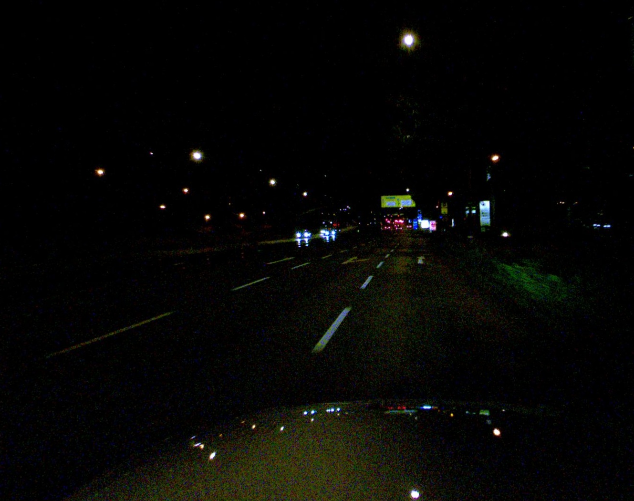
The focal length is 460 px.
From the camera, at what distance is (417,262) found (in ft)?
65.6

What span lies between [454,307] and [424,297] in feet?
4.57

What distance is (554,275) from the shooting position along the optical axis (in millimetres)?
8357

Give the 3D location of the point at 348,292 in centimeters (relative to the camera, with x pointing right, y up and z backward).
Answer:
(76, -99, -1109)

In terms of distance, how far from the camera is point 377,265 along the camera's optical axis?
18.5m

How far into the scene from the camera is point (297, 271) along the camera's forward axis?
16.9 metres

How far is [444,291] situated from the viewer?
423 inches

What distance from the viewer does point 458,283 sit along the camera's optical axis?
12098 millimetres

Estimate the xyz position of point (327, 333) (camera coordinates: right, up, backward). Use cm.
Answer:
(17, -118, -687)

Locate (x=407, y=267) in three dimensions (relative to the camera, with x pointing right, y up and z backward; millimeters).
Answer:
(3434, -660, -17472)

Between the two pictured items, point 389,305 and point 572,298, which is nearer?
point 572,298

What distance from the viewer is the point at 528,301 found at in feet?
26.9

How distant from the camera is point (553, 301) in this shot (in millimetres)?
7499

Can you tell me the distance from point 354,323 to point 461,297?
10.3 ft

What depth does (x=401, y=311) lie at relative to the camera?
330 inches

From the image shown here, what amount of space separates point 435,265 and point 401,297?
870 cm

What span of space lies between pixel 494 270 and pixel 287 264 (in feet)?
31.9

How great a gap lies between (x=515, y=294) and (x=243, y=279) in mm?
8283

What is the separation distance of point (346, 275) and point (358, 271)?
1007 millimetres
